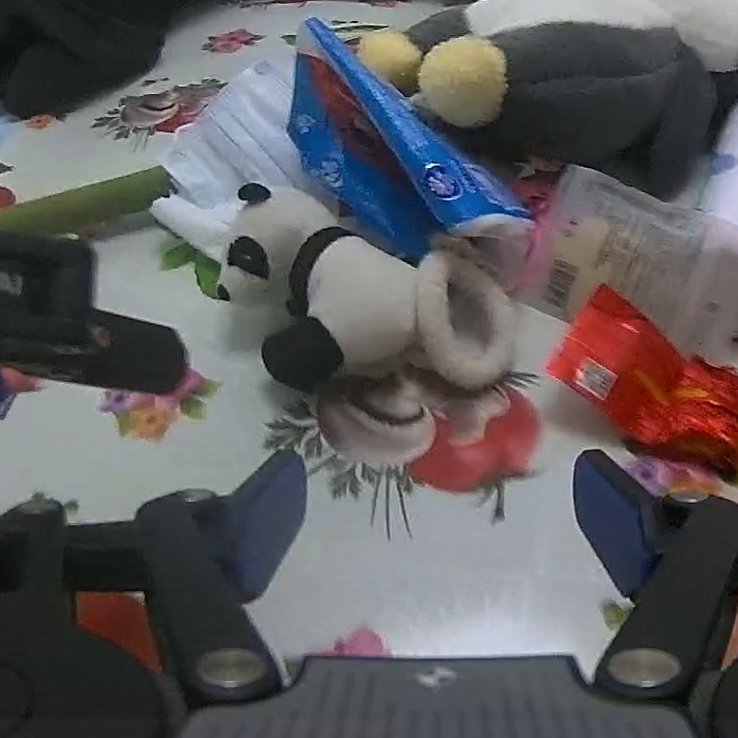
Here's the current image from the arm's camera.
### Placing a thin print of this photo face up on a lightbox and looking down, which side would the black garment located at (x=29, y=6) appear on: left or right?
left

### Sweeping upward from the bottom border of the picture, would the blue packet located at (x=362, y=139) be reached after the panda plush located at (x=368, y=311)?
yes

